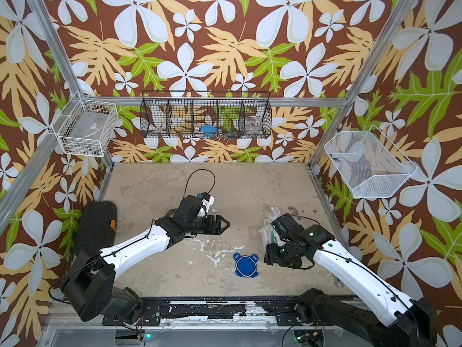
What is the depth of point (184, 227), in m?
0.642
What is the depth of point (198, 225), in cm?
70.0
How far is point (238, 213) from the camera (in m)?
1.021
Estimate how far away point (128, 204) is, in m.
1.057
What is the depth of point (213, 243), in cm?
92.7
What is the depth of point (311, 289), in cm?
70.0
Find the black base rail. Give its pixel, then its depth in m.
(281, 311), 0.761 m
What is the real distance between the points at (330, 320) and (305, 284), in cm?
24.2
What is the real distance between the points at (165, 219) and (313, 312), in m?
0.525
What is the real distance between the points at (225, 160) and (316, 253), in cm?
81.1
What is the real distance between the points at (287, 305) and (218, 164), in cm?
75.7
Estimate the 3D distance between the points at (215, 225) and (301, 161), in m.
0.830
